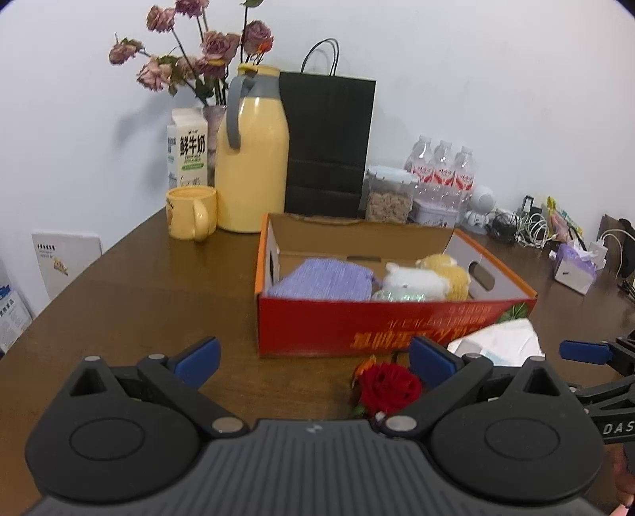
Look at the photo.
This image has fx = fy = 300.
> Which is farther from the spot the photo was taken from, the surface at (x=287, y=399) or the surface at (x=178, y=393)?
surface at (x=287, y=399)
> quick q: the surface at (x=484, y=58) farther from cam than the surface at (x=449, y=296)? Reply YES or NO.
YES.
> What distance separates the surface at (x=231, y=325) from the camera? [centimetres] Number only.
30.8
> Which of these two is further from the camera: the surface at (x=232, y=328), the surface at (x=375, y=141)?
surface at (x=375, y=141)
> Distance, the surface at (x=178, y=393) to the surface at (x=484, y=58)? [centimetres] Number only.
93.9
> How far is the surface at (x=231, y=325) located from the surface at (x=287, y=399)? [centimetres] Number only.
11.3
